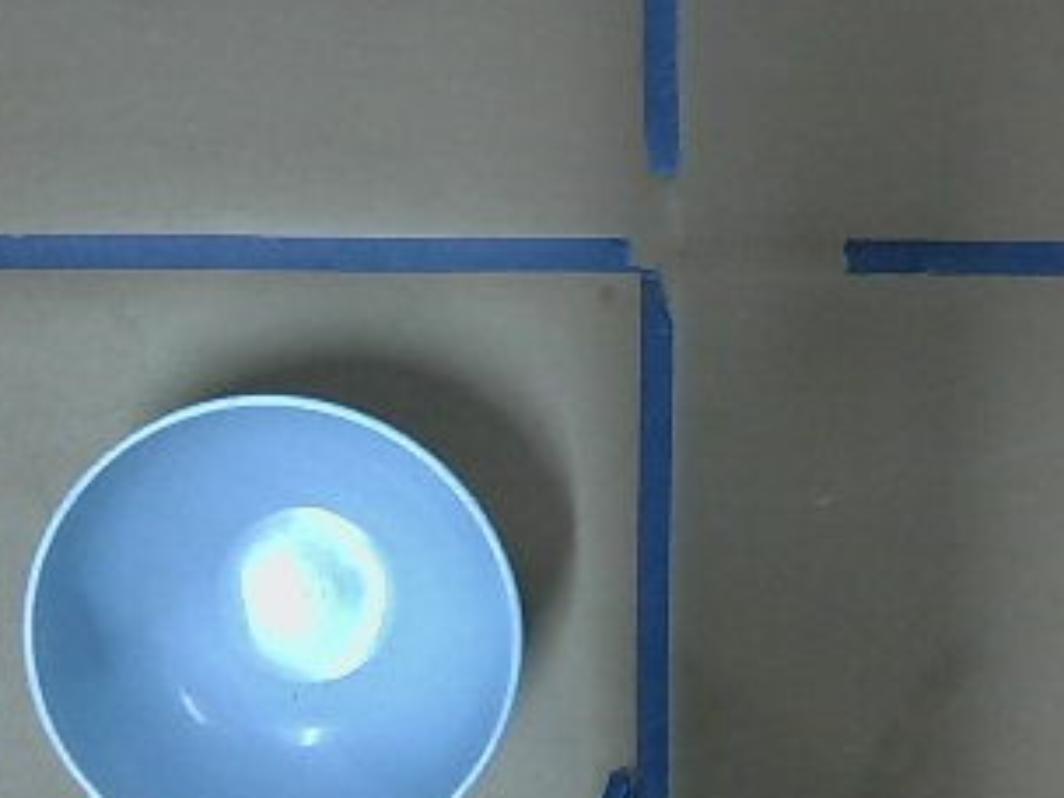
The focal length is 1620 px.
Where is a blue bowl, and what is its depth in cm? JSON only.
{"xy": [274, 635], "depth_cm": 49.1}
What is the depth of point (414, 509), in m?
0.477
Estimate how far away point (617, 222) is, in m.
0.475
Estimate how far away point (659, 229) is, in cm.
47.5
